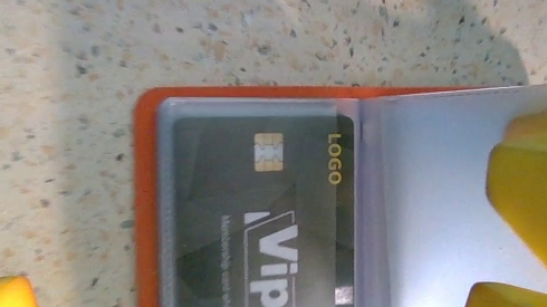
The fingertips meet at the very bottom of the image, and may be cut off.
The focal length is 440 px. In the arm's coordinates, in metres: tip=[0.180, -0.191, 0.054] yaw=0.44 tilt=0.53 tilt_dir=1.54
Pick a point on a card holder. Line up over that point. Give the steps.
Card holder: pixel (147, 212)
Going straight down, the gripper lands at: (220, 263)
Gap right in the image ~ -0.020 m
Gap up in the image ~ 0.014 m
Image right, in the arm's axes = (cos(yaw), sin(yaw)) = (cos(0.44), sin(0.44)) = (0.905, 0.426)
Image up, in the arm's axes = (-sin(yaw), cos(yaw)) = (-0.426, 0.905)
Move = gap right * image right + gap up * image up = -0.020 * (0.905, 0.426) + 0.014 * (-0.426, 0.905) = (-0.024, 0.004) m
Target = tip + move = (0.180, -0.191) + (-0.024, 0.004) = (0.156, -0.187) m
Distance to move = sqrt((-0.024)**2 + 0.004**2) = 0.024 m
Lined up to begin with (within 0.02 m)? 0.024 >= 0.02, so no
